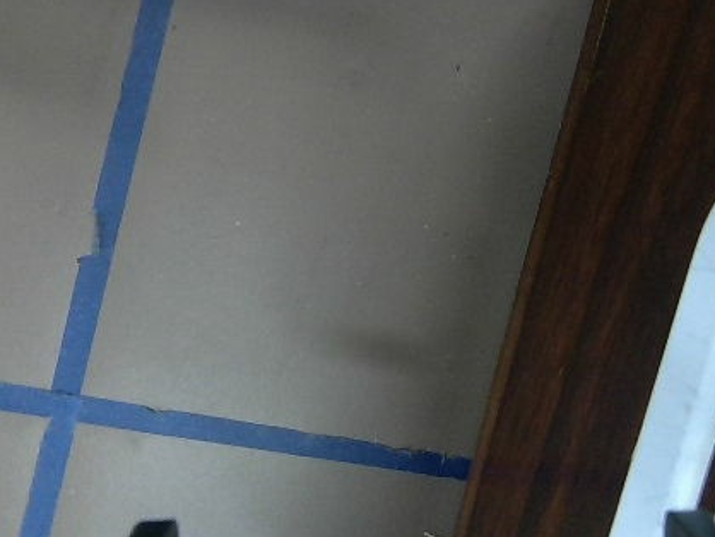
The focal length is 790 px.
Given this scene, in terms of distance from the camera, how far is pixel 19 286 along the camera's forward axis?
10.58 inches

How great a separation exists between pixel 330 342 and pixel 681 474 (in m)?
0.172

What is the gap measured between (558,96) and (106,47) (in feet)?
0.546

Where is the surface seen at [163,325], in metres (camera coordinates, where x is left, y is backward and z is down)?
(0.069, -0.284, 0.020)

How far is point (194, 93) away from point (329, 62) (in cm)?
4.9

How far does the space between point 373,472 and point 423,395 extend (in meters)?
0.036

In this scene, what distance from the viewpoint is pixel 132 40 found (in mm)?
260

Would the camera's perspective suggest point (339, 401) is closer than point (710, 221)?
No

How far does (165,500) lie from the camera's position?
29.8 cm

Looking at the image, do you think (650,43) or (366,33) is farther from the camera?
(366,33)

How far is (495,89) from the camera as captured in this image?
0.295 meters

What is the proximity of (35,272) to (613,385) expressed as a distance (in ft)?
0.630

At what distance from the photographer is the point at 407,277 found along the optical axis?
0.303 metres

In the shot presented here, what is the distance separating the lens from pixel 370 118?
0.939 feet

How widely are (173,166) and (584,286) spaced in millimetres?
146

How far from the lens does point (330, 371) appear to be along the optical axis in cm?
30.4

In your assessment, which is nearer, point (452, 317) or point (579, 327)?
point (579, 327)

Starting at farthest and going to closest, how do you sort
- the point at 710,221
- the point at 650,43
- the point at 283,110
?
the point at 283,110 → the point at 650,43 → the point at 710,221

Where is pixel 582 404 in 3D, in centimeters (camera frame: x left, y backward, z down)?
(-7.2, -25.5, 4.4)

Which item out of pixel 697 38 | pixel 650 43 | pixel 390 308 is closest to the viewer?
pixel 697 38

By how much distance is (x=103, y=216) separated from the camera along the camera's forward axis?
0.270m

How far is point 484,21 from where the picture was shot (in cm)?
28.9

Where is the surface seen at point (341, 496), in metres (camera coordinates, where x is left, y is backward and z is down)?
(0.006, -0.316, 0.090)
